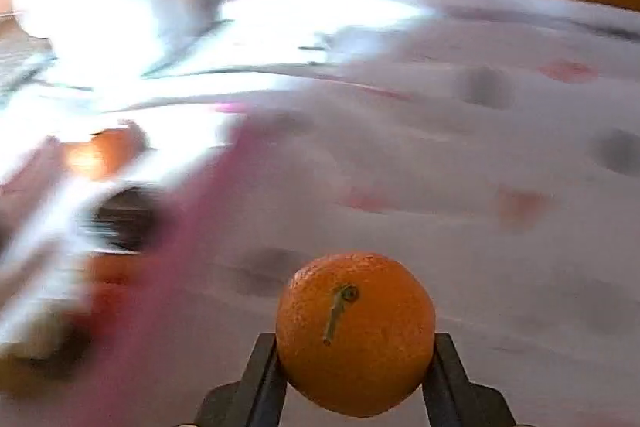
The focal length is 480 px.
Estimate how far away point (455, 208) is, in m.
0.238
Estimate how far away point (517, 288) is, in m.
0.201
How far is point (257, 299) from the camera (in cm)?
21.1
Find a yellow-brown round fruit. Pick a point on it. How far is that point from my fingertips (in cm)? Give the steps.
Where the fingertips would meet: pixel (357, 350), depth: about 12.9 cm
Yellow-brown round fruit: pixel (356, 322), depth: about 10.1 cm
Ahead = object depth - fingertip depth = 10.1 - 12.9 = -2.8 cm
Right of the fingertips: about 0.0 cm
Down from the fingertips: about -1.4 cm
Straight-line distance = sqrt(ahead^2 + right^2 + down^2) = sqrt((-2.8)^2 + 0.0^2 + (-1.4)^2) = 3.1 cm
